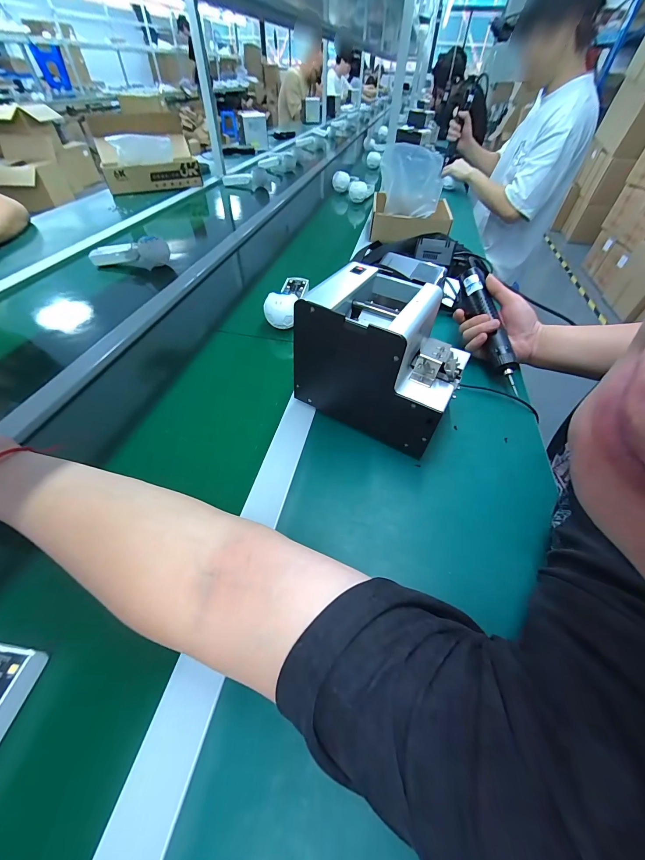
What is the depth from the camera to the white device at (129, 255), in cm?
71.5
